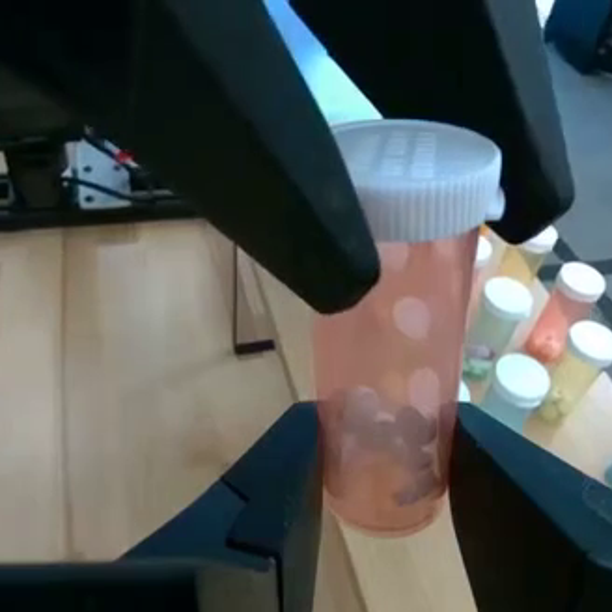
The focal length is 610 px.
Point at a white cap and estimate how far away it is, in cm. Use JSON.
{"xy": [519, 374], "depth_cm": 28.6}
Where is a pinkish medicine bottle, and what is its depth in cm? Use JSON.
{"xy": [424, 166], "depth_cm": 7.2}
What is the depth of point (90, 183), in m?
0.62
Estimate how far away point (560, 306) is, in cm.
34.3
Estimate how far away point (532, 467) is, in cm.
7.8
